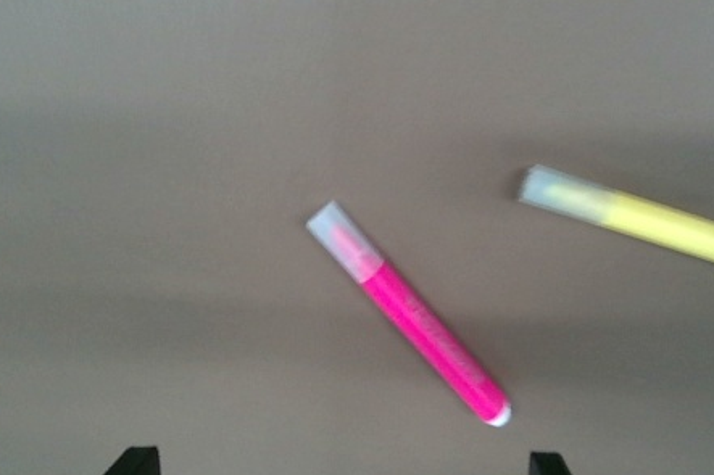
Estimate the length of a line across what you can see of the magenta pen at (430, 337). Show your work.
Physical size: about 13.1 cm
Opposite edges: (319, 213), (505, 420)
Apparent size = sqrt((505 - 319)^2 + (420 - 213)^2) = 278 px
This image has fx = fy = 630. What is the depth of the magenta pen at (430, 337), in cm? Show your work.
Distance from the camera = focal length * physical size / apparent size = 630 * 13.1 / 278 = 29.7 cm
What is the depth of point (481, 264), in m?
0.284
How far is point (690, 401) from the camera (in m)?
0.299
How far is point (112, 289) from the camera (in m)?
0.298
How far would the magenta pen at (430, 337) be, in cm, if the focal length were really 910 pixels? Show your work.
Distance from the camera = focal length * physical size / apparent size = 910 * 13.1 / 278 = 42.9 cm
